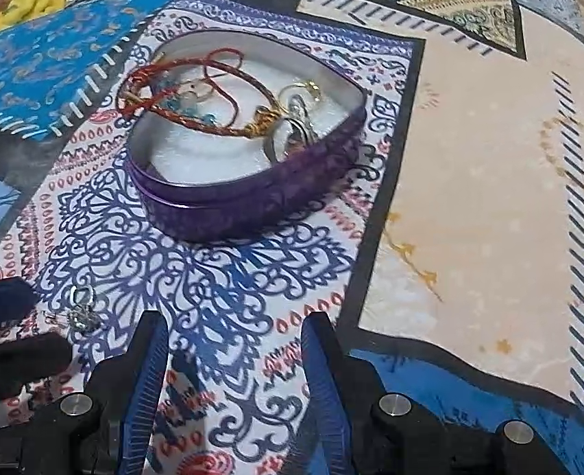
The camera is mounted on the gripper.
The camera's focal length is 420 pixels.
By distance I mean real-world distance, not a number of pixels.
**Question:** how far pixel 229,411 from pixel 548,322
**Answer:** The distance is about 12.9 centimeters.

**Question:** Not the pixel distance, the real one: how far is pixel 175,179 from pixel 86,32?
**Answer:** Just about 21.3 centimeters.

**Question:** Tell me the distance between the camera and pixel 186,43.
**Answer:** About 18.4 centimeters.

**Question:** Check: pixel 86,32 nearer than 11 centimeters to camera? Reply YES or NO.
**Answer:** NO

